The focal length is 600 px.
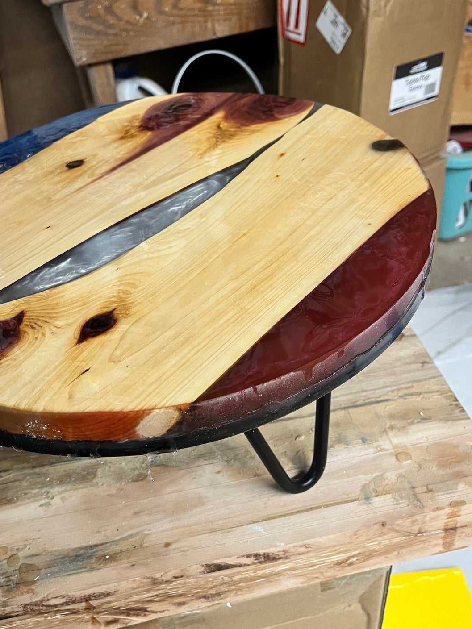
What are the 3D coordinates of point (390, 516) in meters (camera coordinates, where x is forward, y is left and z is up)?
(0.70, -0.18, -0.23)

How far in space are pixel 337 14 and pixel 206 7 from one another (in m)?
0.28

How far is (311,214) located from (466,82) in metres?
1.12

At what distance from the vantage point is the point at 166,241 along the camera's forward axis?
1.90ft

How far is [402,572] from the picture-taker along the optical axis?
1082 mm

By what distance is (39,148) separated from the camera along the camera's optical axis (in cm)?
76

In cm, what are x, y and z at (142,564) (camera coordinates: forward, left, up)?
(66, 10, -27)

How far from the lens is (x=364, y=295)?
19.8 inches

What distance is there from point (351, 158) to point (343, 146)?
30mm

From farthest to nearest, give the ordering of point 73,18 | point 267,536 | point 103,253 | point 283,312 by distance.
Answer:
point 73,18 > point 267,536 > point 103,253 > point 283,312

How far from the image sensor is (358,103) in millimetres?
1126

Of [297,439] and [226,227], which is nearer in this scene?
[226,227]

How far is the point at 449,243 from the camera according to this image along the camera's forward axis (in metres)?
1.69

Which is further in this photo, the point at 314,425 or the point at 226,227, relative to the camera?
the point at 314,425

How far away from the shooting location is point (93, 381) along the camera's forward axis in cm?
45

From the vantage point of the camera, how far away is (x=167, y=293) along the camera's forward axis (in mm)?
517

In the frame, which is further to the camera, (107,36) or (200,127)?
(107,36)

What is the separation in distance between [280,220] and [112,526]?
1.31 feet

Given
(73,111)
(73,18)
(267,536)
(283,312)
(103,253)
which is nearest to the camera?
(283,312)

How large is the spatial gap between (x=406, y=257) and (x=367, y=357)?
0.10 metres

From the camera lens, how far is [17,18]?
52.9 inches

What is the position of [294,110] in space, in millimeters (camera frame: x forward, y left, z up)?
(778, -77, 269)

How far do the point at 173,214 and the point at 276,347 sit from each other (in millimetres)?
224
